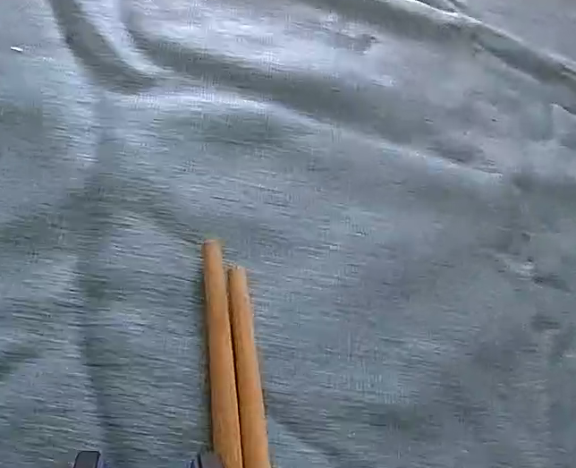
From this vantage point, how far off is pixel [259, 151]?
0.185 metres.
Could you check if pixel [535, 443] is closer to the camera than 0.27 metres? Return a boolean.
True
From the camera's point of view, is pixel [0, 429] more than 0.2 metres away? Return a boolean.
False
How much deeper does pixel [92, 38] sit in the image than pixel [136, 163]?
0.026 metres.
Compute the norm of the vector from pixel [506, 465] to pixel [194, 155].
0.141 metres.
